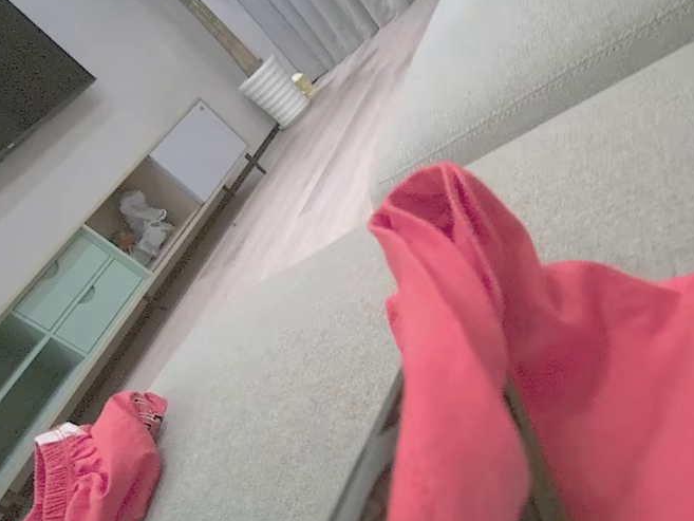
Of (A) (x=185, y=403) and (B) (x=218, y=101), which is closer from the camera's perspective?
(A) (x=185, y=403)

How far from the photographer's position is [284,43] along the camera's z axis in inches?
164.47

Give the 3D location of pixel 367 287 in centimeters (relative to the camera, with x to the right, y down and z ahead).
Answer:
(1.3, 1.8, 33.9)

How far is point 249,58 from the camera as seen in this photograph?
11.838 feet

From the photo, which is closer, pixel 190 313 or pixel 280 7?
pixel 190 313

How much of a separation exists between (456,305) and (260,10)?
14.457 ft

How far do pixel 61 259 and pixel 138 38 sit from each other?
1649 mm

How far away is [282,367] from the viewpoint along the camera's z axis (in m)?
0.35

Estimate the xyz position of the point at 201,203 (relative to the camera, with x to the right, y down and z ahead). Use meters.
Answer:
(-0.695, -0.271, 2.768)

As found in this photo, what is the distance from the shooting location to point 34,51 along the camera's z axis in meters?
2.78

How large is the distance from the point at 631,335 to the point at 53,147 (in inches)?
118.63

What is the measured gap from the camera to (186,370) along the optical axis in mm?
515

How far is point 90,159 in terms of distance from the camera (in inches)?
111.30

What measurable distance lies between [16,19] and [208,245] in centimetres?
131.8

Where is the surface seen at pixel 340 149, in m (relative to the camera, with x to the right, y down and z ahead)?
(-0.017, -0.467, 2.306)

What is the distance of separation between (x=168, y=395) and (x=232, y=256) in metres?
1.92

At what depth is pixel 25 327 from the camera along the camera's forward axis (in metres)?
2.08

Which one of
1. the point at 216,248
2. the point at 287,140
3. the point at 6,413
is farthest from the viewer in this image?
the point at 287,140

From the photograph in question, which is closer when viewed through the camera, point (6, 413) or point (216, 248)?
point (6, 413)

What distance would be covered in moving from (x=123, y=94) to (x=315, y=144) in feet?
3.61

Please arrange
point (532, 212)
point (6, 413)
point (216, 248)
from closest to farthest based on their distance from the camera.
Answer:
point (532, 212) → point (6, 413) → point (216, 248)

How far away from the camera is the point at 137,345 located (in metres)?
2.54

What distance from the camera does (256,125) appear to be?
144.94 inches
